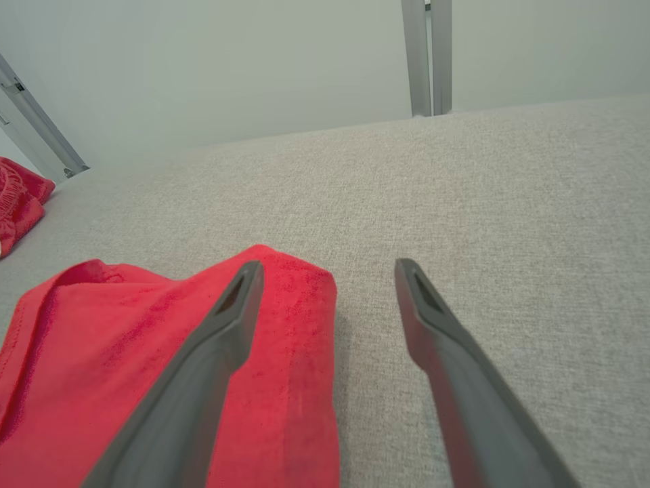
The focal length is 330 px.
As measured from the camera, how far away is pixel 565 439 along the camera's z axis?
129 mm

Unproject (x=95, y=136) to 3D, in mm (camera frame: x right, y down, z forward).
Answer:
(-631, -295, 886)

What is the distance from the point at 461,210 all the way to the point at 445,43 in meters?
0.466

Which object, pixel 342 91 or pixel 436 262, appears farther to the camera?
pixel 342 91

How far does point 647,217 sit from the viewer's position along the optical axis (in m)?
0.190

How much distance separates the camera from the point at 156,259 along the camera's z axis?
27.7cm

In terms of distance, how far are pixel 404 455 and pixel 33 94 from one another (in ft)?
3.824

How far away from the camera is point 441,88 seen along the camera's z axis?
60.7 centimetres

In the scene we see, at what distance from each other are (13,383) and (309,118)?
2.140 feet

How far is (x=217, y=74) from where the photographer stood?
0.686 metres

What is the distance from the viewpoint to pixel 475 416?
0.203ft

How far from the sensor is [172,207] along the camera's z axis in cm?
33.7

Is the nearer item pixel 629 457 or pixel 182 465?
pixel 182 465

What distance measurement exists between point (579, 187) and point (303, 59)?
55.3cm

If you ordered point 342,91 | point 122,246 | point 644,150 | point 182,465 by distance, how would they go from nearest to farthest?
point 182,465, point 644,150, point 122,246, point 342,91

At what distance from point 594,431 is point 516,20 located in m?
0.598

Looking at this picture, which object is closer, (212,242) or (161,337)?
(161,337)

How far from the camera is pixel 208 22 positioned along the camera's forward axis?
2.027 ft

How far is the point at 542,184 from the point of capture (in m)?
0.230

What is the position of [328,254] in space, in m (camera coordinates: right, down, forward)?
(0.002, 0.007, 0.229)

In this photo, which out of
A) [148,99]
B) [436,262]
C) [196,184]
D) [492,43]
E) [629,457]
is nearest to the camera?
[629,457]

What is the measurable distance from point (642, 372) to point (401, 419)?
4.02 inches

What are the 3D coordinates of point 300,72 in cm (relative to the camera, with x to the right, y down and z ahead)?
(-4.7, -33.2, 64.4)
